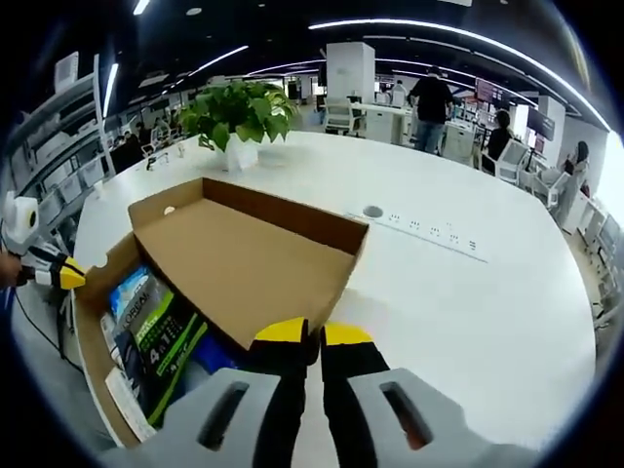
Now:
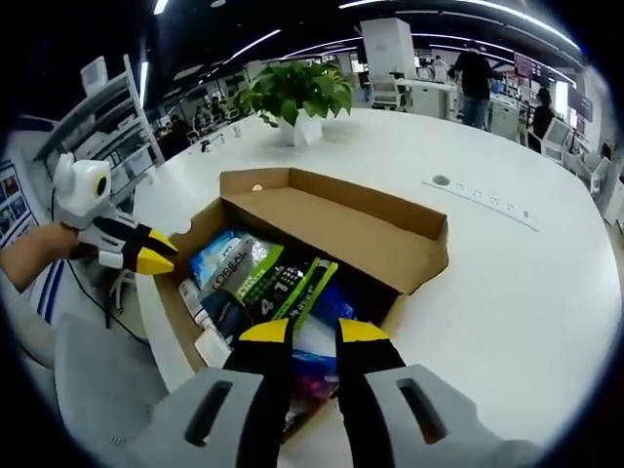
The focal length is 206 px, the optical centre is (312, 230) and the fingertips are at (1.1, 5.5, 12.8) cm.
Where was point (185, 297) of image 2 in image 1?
[105, 332]
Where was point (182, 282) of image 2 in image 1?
[103, 316]
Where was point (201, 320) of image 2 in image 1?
[116, 356]
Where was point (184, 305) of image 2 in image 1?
[104, 340]
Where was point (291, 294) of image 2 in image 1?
[172, 347]
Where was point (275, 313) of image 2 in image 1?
[159, 364]
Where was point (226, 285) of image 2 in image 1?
[132, 325]
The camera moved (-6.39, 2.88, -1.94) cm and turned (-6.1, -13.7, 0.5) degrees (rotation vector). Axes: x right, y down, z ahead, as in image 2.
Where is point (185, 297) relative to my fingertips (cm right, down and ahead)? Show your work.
In image 1: (105, 332)
Lens distortion: too large to triangulate
Depth by eye ≈ 24.0 cm
Right of the camera ≈ -18.0 cm
Down from the camera ≈ 9.6 cm
From the fingertips = (right, down, depth) - fingertips = (-18.0, 9.6, 24.0) - (1.1, 5.5, 12.8) = (-19.1, 4.1, 11.2) cm
Between the fingers? no
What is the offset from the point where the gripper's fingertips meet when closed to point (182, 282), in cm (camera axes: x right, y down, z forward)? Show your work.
In image 1: (103, 316)
Lens distortion: too large to triangulate
Depth by eye ≈ 26.9 cm
Right of the camera ≈ -20.4 cm
Down from the camera ≈ 8.1 cm
From the fingertips = (right, down, depth) - fingertips = (-20.4, 8.1, 26.9) - (1.1, 5.5, 12.8) = (-21.5, 2.6, 14.1) cm
Between the fingers? no
